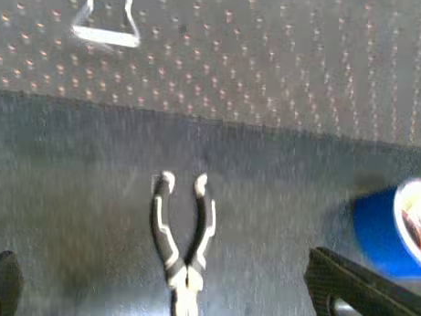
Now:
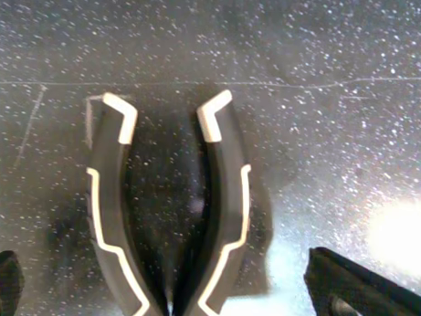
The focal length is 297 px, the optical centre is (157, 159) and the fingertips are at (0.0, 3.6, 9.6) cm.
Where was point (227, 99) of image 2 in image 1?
[206, 180]
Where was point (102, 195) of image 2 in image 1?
[162, 206]
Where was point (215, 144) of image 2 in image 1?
[202, 197]
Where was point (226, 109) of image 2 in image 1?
[205, 182]
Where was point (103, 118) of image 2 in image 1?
[163, 180]
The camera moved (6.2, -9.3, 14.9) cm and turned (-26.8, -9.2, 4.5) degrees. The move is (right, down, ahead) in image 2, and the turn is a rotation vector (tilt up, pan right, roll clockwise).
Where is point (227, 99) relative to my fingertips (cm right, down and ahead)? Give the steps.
In image 1: (206, 180)
Lens distortion: small
With the camera's turn undone = (206, 180) rotated by (26.8, 9.2, -4.5) degrees = (260, 25)
Shift in y = 25 - 99 = -74 px
Pixels from centre = 25 - 159 = -134 px
Depth = (focal length × move down - pixels from centre × move ahead) / shift = (297 × (-9.3) - (-134) × 14.9) / (-74) = (-2762.1 - (-1996.6)) / (-74) = -765.5 / (-74) = 10.3 cm
Right of the camera = (x - centre x) × depth / focal length = (227 - 157) × 10.3 / 297 = 2.4 cm
Down from the camera = (y - centre y) × depth / focal length = (99 - 159) × 10.3 / 297 = -2.1 cm
Offset = (right, down, depth) - fingertips = (2.4, -2.1, 10.3) - (0.0, 3.6, 9.6) = (2.4, -5.7, 0.7) cm
Is that point where the fingertips would close? no
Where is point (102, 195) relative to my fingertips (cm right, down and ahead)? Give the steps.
In image 1: (162, 206)
Lens distortion: small
With the camera's turn undone = (162, 206) rotated by (26.8, 9.2, -4.5) degrees = (210, 60)
Shift in y = 60 - 195 = -135 px
Pixels from centre = 60 - 159 = -99 px
Depth = (focal length × move down - pixels from centre × move ahead) / shift = (297 × (-9.3) - (-99) × 14.9) / (-135) = (-2762.1 - (-1475.1)) / (-135) = -1287 / (-135) = 9.5 cm
Right of the camera = (x - centre x) × depth / focal length = (102 - 157) × 9.5 / 297 = -1.8 cm
Down from the camera = (y - centre y) × depth / focal length = (195 - 159) × 9.5 / 297 = 1.2 cm
Offset = (right, down, depth) - fingertips = (-1.8, 1.2, 9.5) - (0.0, 3.6, 9.6) = (-1.8, -2.4, -0.1) cm
Is that point where the fingertips would close? no
